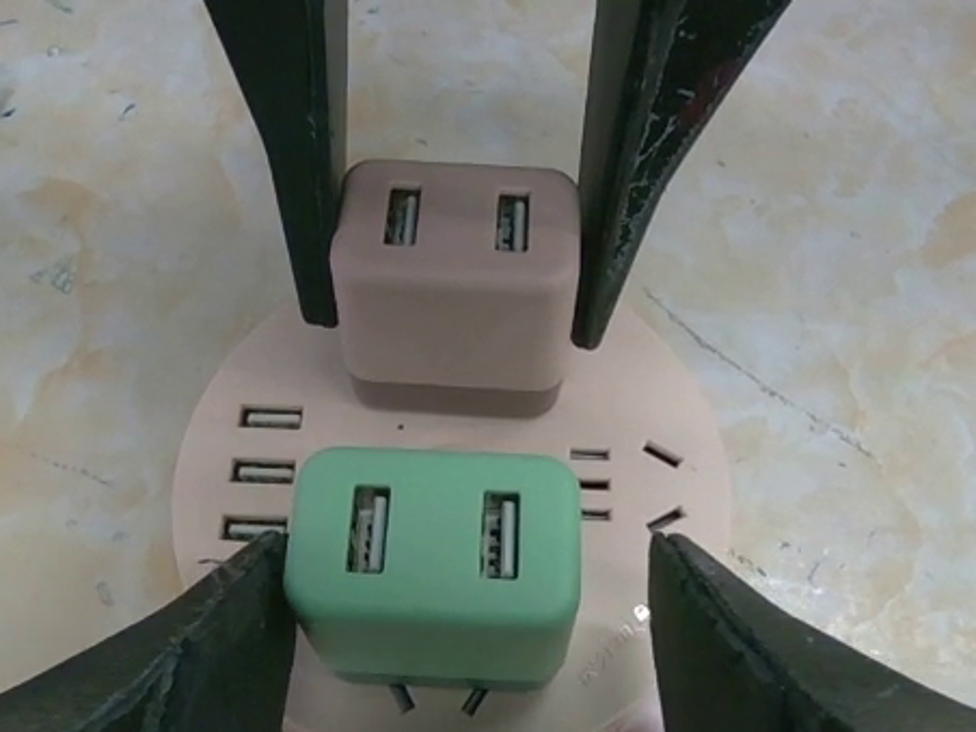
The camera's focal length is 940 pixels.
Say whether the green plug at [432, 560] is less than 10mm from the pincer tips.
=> no
